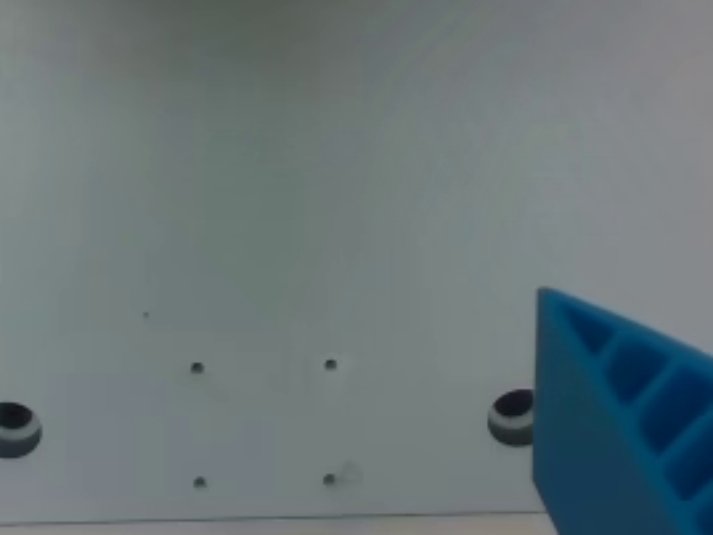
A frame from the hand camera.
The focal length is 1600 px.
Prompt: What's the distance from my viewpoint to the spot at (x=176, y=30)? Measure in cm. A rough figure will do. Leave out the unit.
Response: 39

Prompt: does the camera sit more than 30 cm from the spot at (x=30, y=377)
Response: Yep.

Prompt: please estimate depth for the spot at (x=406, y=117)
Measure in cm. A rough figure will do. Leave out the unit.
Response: 41

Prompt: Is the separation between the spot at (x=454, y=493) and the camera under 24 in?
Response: Yep.

